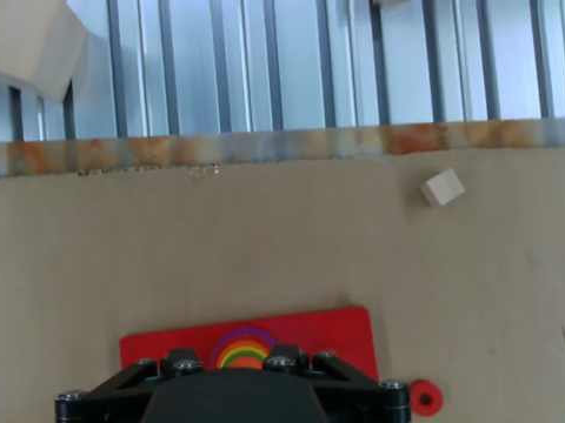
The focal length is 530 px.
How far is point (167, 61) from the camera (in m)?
0.412
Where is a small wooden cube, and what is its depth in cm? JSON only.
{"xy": [441, 188], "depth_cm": 37.3}
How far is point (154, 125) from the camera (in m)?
0.410
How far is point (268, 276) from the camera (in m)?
0.394
